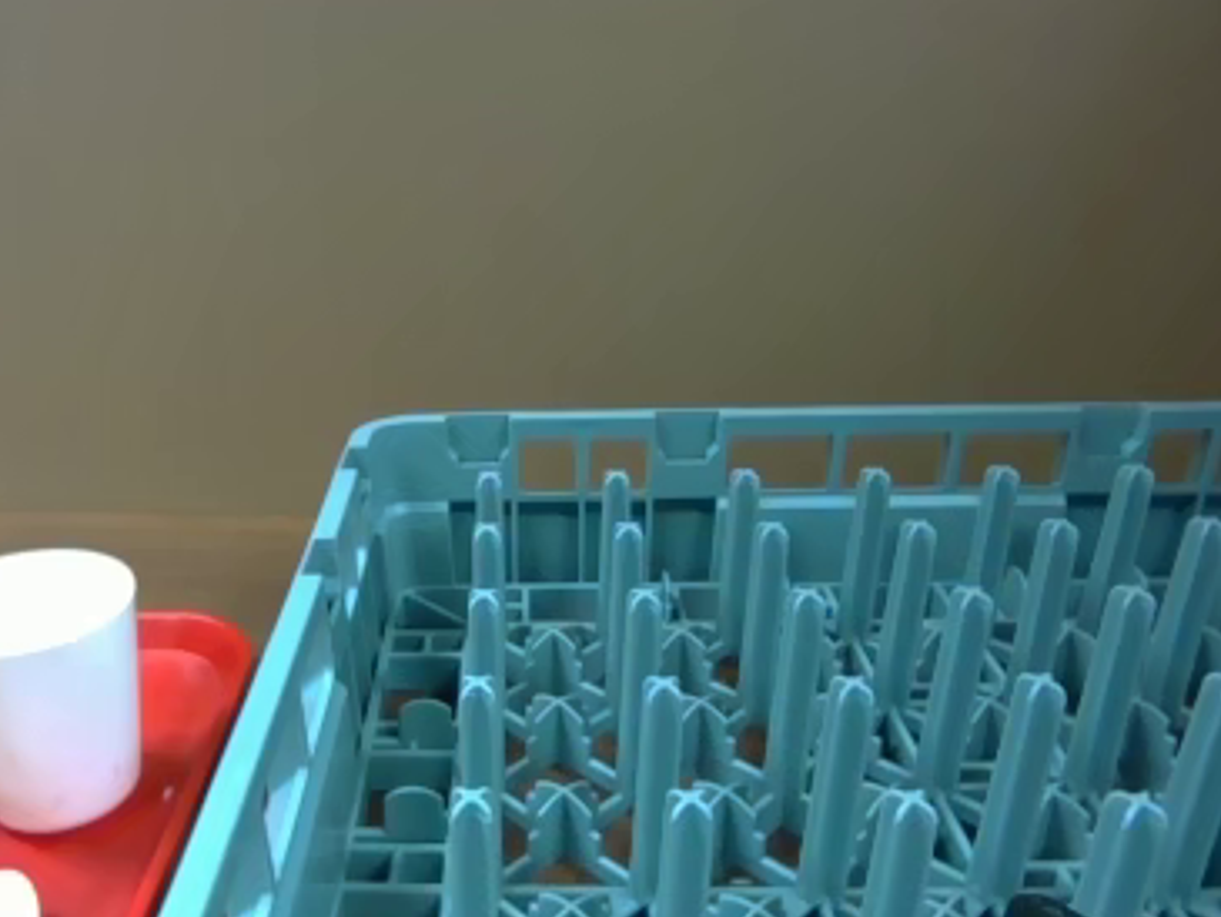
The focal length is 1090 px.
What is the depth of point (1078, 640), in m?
0.448
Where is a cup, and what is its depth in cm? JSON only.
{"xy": [21, 627], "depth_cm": 37.2}
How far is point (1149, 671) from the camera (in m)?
0.424
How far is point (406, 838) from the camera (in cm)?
37.4
